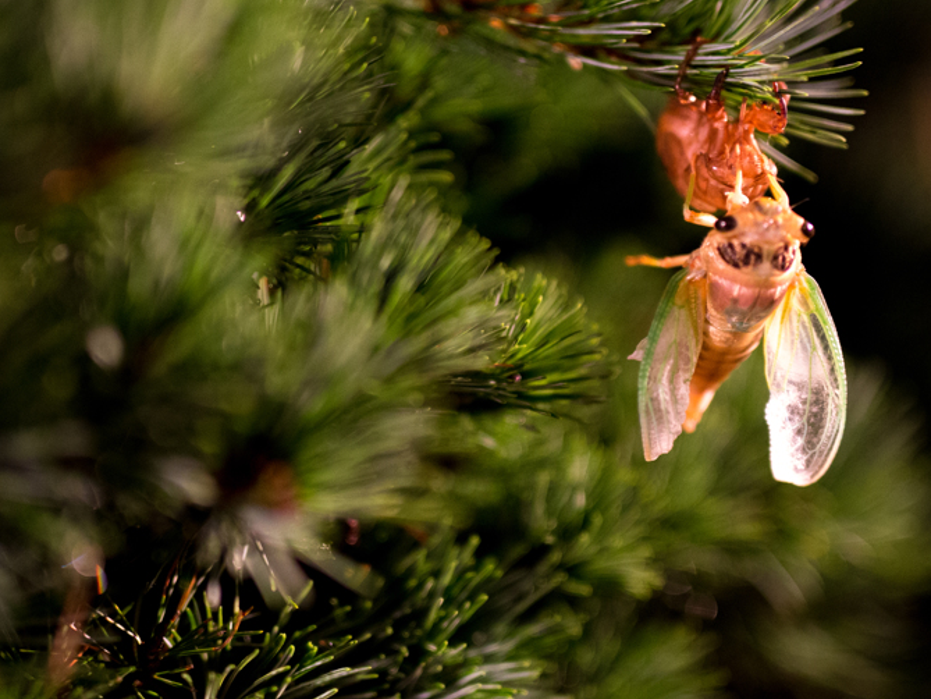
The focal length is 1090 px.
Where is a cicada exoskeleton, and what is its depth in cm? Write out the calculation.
Location: (717, 145)
Opposite edges: (681, 64), (746, 198)
Size in the image = sqrt((746 - 681)**2 + (198 - 64)**2) = 149 px
Actual size ~ 1.9 cm
Depth = focal length * actual size / size in the image = 1090 * 1.9 / 149 = 13.9 cm
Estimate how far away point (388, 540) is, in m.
0.149
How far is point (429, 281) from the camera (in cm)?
12.2
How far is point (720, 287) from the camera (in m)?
0.140
